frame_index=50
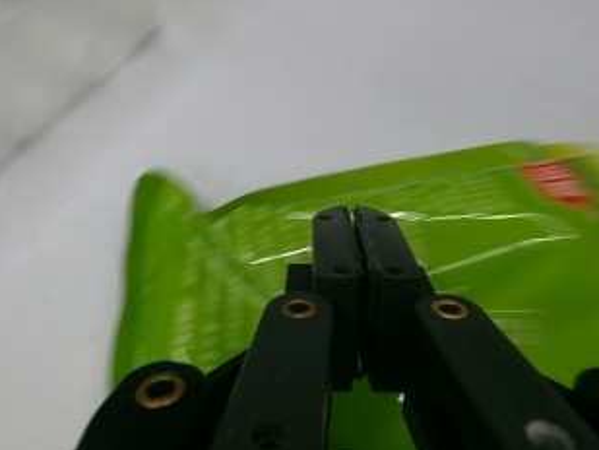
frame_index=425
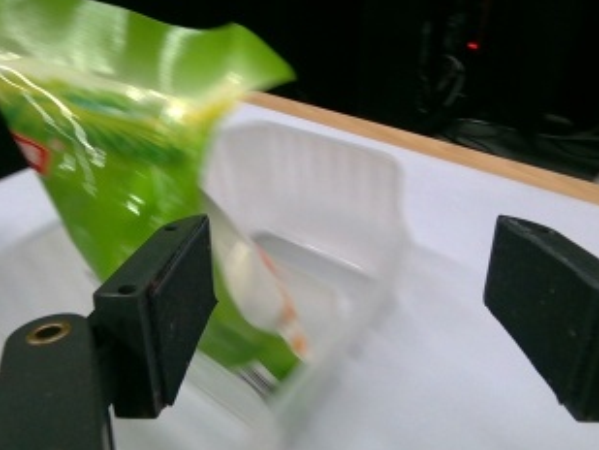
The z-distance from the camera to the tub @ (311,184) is twelve inches.
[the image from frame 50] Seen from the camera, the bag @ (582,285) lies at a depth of six inches.
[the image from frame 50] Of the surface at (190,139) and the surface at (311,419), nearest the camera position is the surface at (311,419).
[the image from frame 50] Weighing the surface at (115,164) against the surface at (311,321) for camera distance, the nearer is the surface at (311,321).
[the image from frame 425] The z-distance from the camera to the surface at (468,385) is nine inches.
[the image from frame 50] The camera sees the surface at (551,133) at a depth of eight inches.
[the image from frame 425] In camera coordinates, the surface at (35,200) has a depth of sixteen inches.
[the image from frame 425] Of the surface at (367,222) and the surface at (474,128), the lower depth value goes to the surface at (367,222).
